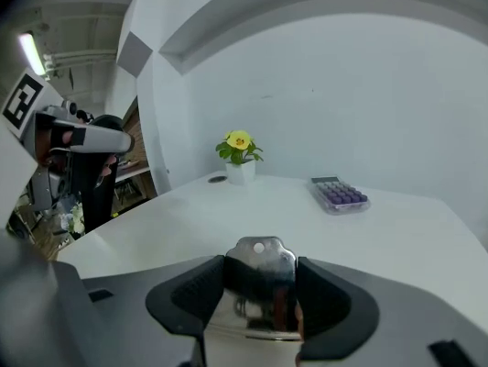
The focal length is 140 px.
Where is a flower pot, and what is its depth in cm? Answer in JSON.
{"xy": [242, 173], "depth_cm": 38.1}
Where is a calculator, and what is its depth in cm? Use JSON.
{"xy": [338, 196], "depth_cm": 24.7}
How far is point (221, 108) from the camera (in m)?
0.574
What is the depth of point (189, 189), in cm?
39.9
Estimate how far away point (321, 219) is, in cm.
23.5
